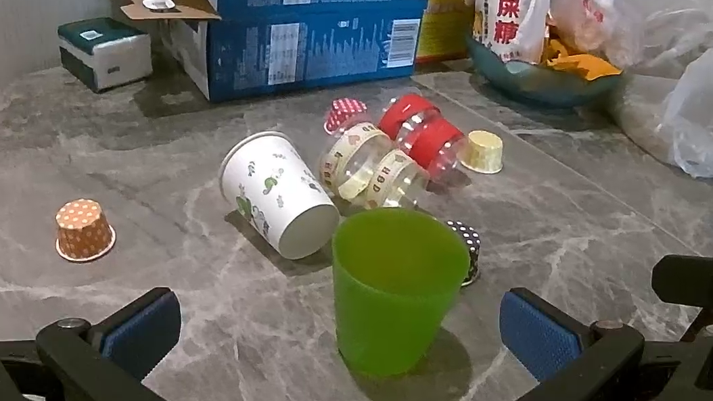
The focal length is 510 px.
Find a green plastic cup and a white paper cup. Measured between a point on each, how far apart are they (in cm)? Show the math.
Green plastic cup: at (400, 264), depth ≈ 28.1 cm
White paper cup: at (265, 178), depth ≈ 35.1 cm
Gap in the image plane ≈ 9.9 cm
Depth gap = 35.1 − 28.1 = 7.0 cm
Distance = √(gap in the image plane² + depth gap²) = √(9.9² + 7.0²) = 12.1 cm
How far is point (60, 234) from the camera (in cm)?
32.7
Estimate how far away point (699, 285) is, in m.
0.14
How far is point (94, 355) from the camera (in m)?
0.08
